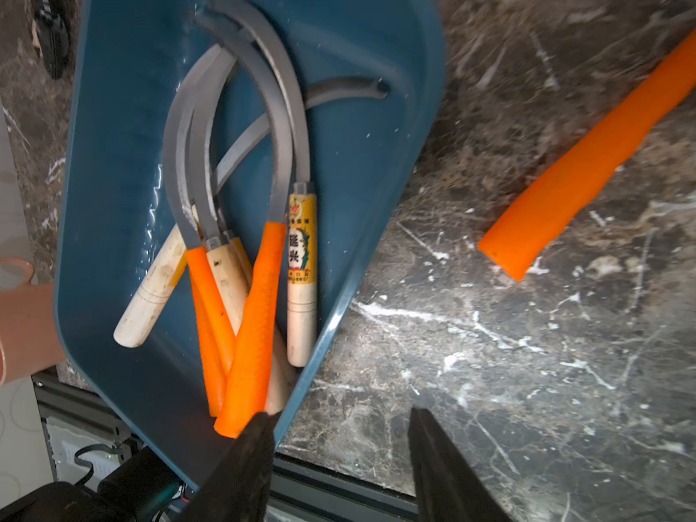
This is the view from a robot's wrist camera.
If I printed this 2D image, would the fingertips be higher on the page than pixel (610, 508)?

Yes.

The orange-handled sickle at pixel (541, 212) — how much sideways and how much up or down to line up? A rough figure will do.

Correction is 4 inches right and 1 inch up.

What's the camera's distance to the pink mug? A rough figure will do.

11 inches, roughly.

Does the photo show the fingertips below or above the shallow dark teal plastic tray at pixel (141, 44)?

The fingertips appear below the shallow dark teal plastic tray at pixel (141, 44) in the photo.

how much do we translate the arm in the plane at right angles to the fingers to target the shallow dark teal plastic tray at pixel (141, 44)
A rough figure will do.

Adjust 6 inches left and 5 inches up.

